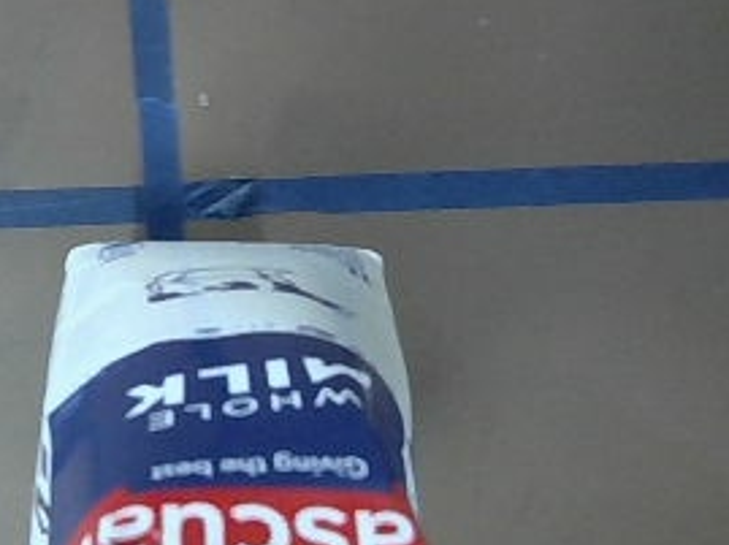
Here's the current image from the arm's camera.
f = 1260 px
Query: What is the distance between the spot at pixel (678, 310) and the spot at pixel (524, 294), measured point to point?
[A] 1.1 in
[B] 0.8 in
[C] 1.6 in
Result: [C] 1.6 in
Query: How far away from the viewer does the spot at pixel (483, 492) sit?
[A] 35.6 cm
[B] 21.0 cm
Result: [A] 35.6 cm
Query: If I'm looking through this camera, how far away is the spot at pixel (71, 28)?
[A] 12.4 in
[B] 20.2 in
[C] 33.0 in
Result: [A] 12.4 in
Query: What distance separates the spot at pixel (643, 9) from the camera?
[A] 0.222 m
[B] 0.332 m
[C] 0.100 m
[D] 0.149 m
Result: [B] 0.332 m
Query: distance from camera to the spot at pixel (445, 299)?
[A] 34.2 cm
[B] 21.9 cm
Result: [A] 34.2 cm
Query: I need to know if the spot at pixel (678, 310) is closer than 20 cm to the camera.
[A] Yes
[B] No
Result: [B] No
